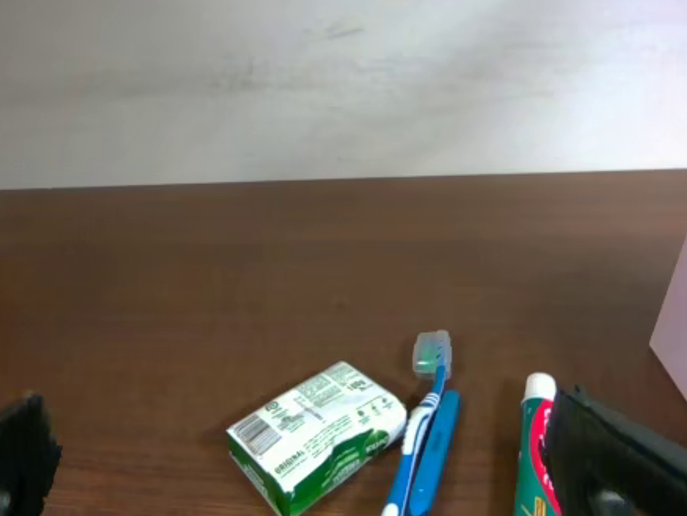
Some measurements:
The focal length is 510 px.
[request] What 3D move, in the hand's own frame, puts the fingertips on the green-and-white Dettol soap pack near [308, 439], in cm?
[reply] Right by 0.2cm, down by 13.1cm and forward by 11.4cm
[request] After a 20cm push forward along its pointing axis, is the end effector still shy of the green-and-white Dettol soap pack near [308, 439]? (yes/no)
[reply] No
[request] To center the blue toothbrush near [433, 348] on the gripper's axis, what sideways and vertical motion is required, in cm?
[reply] Right by 8.4cm and down by 13.9cm
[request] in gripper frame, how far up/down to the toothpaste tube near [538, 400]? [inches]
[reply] Down by 5.2in
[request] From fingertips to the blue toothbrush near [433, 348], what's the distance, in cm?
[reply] 25.5cm
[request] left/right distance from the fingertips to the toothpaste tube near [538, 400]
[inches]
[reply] Right by 5.1in
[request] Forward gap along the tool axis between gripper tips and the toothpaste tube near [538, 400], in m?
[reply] 0.142m
